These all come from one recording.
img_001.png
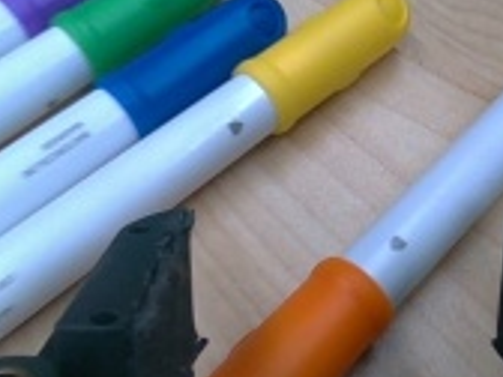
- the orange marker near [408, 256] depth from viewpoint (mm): 124
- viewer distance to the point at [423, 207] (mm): 128
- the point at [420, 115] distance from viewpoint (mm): 153
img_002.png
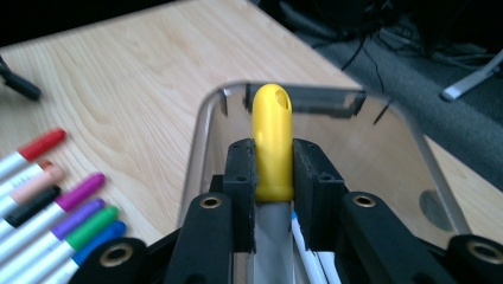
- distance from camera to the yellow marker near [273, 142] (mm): 99
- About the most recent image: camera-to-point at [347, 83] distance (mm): 408
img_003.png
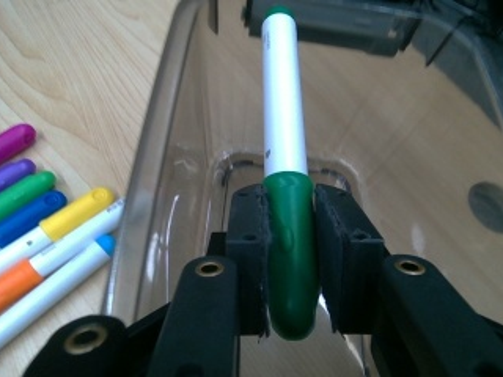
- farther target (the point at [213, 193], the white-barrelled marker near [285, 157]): point at [213, 193]
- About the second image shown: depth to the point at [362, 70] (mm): 1476
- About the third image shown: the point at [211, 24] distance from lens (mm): 179
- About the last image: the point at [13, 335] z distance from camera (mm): 196
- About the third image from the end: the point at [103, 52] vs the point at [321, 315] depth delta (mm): 32
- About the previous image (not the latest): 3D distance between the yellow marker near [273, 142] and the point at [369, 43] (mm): 1818
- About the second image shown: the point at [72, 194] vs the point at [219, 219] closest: point at [219, 219]
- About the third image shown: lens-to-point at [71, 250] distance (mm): 218
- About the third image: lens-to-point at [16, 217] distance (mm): 221
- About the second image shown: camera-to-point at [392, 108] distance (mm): 201
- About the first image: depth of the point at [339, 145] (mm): 148
